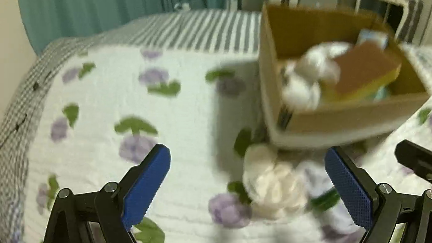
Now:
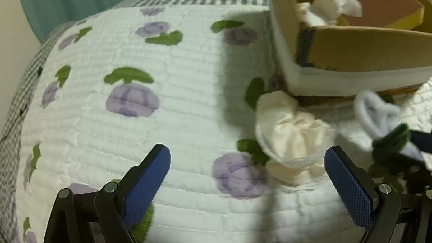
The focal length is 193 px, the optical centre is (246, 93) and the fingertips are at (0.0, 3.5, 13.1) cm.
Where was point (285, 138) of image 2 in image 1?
[265, 186]
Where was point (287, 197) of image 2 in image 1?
[267, 227]
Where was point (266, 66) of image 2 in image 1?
[253, 117]
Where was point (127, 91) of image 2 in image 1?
[136, 141]
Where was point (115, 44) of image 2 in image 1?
[119, 89]
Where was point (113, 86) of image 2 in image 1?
[123, 136]
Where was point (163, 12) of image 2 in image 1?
[162, 57]
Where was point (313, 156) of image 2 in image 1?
[287, 200]
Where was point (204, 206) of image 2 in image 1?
[201, 233]
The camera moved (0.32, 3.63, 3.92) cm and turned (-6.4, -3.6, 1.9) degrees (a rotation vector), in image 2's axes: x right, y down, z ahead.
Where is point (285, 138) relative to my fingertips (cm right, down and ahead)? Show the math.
Match in image 1: (265, 186)
Lens distortion: too large to triangulate
Depth ≈ 13.9 cm
Right of the camera ≈ 2.9 cm
Down from the camera ≈ 3.4 cm
Offset = (right, down, depth) - fingertips = (2.9, 3.4, 13.9) - (0.0, 3.5, 13.1) = (2.9, -0.1, 0.8) cm
If I closed now, would that point be between the fingertips? maybe
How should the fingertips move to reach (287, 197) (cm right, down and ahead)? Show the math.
Match in image 1: (267, 227)
Lens distortion: too large to triangulate
Depth ≈ 14.2 cm
Right of the camera ≈ 3.5 cm
Down from the camera ≈ 8.7 cm
Offset = (right, down, depth) - fingertips = (3.5, 8.7, 14.2) - (0.0, 3.5, 13.1) = (3.5, 5.2, 1.1) cm
If I closed now, would that point be between the fingertips? no
